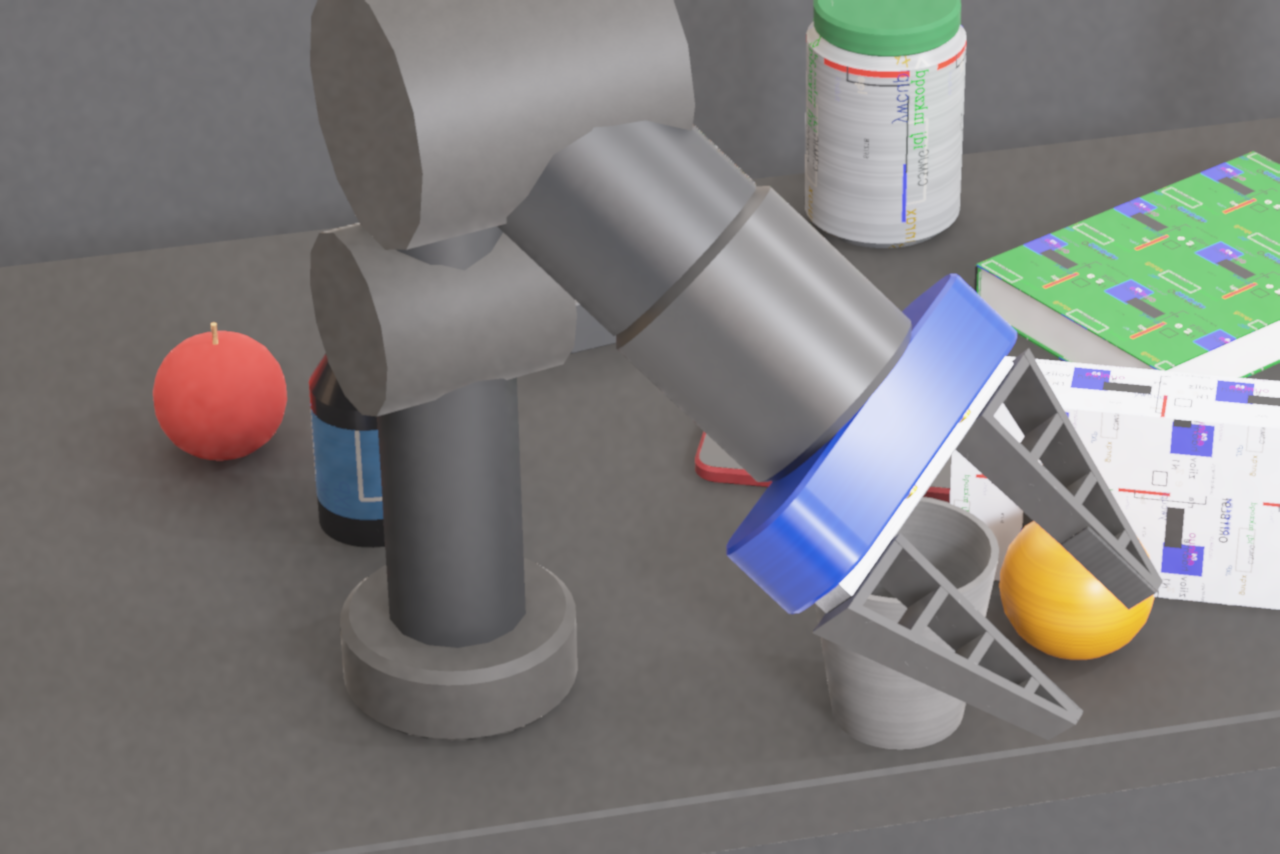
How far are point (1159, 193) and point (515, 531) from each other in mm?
495

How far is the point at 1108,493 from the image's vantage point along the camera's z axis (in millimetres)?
1019

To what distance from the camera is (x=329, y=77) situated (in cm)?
97.9

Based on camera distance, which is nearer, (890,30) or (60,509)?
(60,509)

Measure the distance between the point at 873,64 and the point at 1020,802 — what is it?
1.435ft

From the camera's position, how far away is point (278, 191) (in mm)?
2037

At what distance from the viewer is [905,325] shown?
3.210 ft

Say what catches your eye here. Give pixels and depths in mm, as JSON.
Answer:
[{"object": "book", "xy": [1156, 278], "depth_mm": 1726}]

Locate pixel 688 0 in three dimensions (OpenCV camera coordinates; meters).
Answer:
(0.028, -0.242, 2.030)

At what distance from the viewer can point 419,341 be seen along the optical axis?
1.363 meters

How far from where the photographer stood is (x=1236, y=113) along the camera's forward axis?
2.149m

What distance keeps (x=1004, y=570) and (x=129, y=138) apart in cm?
70.4

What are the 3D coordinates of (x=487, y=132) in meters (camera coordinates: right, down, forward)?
(-0.040, -0.077, 0.939)

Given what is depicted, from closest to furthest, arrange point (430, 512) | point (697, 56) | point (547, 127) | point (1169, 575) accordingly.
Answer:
1. point (547, 127)
2. point (430, 512)
3. point (1169, 575)
4. point (697, 56)

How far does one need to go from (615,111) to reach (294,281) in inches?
33.36

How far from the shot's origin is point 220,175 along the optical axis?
2023 millimetres

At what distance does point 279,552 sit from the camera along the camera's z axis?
158.1cm

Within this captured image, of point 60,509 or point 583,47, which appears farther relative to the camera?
point 60,509
